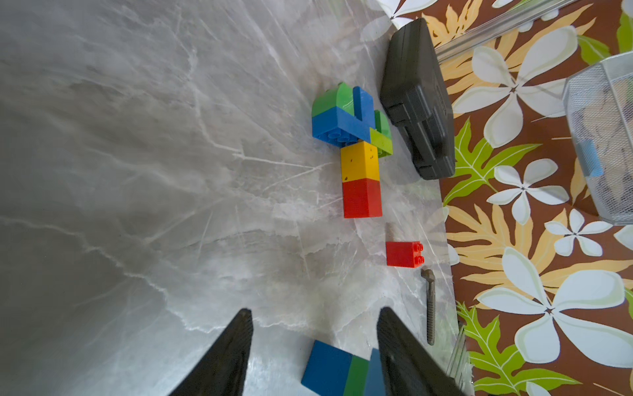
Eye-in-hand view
For the yellow brick at pixel <359, 155>, is its width over 2 cm? Return a boolean.
True
Taking depth into account, what's the distance between the yellow brick at pixel <359, 155> and the blue brick at pixel <324, 378>? [centimeters]
19.2
